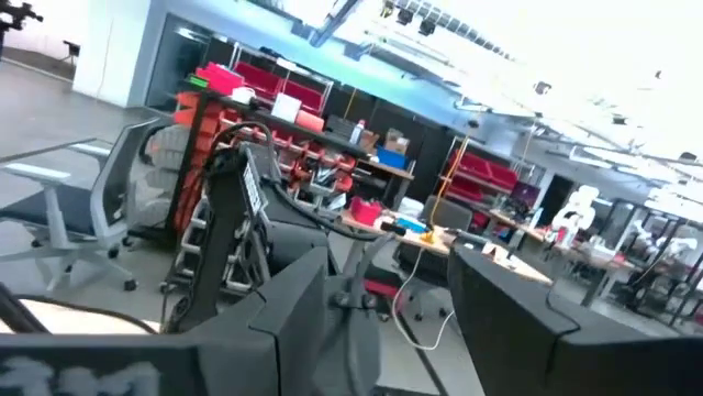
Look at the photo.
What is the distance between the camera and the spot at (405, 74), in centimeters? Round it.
Around 539 cm.

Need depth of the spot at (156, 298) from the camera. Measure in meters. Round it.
Around 2.12 m.

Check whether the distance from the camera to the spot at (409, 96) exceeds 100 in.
Yes.

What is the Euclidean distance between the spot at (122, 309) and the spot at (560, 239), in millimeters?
Around 3634 mm.

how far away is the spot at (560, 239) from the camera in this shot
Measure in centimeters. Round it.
Around 345 cm.

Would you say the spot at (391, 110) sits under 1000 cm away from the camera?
Yes.

